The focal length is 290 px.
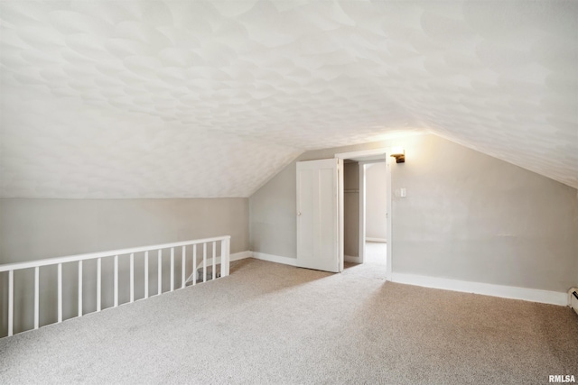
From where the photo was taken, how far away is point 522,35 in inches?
42.9

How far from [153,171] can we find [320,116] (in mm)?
2361

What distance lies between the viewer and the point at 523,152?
2590 mm

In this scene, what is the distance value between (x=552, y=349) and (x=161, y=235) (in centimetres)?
475

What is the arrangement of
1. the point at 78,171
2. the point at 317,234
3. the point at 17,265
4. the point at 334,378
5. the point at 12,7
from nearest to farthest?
the point at 12,7, the point at 334,378, the point at 17,265, the point at 78,171, the point at 317,234

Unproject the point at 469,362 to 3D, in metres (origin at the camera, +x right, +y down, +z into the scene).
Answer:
(1.29, 1.22, 2.06)

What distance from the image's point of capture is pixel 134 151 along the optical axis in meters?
3.37

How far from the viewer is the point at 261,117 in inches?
124

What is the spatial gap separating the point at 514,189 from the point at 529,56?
2.82 meters

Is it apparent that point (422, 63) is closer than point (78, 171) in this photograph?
Yes

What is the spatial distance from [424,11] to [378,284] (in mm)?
3573

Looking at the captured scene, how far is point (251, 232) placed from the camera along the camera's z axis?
5.96m

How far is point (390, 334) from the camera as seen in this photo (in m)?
2.52

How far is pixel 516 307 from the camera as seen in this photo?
121 inches

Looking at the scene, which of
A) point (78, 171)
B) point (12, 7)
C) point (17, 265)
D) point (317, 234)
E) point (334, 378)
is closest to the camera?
point (12, 7)

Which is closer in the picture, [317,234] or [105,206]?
[105,206]

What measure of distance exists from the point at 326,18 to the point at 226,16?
0.51 metres

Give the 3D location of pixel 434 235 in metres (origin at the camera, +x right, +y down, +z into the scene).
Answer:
(1.96, 0.58, 3.87)

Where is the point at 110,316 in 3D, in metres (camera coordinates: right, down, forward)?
(-1.80, 1.25, 2.90)

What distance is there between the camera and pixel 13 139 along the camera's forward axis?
258 cm

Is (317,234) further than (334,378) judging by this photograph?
Yes

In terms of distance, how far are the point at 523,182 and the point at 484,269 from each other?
1.12m

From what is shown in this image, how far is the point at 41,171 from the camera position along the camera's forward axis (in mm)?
3064
